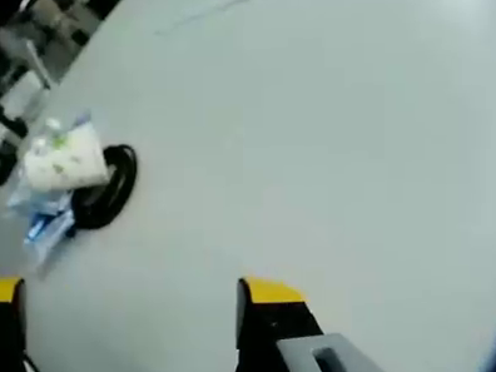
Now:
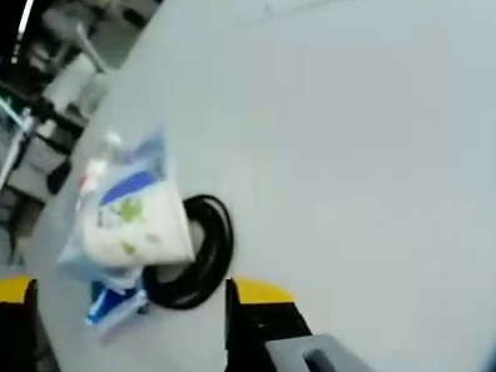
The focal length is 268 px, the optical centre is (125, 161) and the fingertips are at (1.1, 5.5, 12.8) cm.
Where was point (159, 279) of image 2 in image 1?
[83, 203]
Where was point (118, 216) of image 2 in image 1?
[51, 146]
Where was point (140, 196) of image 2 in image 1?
[68, 133]
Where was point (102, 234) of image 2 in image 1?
[38, 160]
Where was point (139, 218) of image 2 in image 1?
[66, 145]
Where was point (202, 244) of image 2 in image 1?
[113, 174]
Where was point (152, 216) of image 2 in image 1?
[76, 145]
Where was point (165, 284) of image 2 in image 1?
[87, 207]
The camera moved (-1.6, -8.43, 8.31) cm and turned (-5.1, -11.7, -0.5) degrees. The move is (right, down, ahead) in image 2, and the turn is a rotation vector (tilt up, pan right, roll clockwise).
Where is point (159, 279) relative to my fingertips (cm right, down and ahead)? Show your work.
Same point in image 1: (83, 203)
Lens distortion: too large to triangulate
Estimated depth ≈ 24.0 cm
Right of the camera ≈ 3.4 cm
Down from the camera ≈ 11.5 cm
Offset = (right, down, depth) - fingertips = (3.4, 11.5, 24.0) - (1.1, 5.5, 12.8) = (2.3, 6.0, 11.2) cm
Between the fingers? no
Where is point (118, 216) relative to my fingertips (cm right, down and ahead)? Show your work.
Same point in image 1: (51, 146)
Lens distortion: small
Corrected for the turn = (51, 146) rotated by (5.1, 11.7, 0.5) degrees = (107, 122)
Shift in y = 122 - 216 = -94 px
Pixels from centre = 122 - 161 = -39 px
Depth = (focal length * move down - pixels from centre * move ahead) / shift = (268 * (-8.43) - (-39) * 8.31) / (-94) = (-2259.24 - (-324.09)) / (-94) = -1935.15 / (-94) = 20.6 cm
Right of the camera = (x - centre x) * depth / focal length = (118 - 125) * 20.6 / 268 = -0.5 cm
Down from the camera = (y - centre y) * depth / focal length = (216 - 161) * 20.6 / 268 = 4.2 cm
Offset = (right, down, depth) - fingertips = (-0.5, 4.2, 20.6) - (1.1, 5.5, 12.8) = (-1.6, -1.3, 7.8) cm
Between the fingers? no
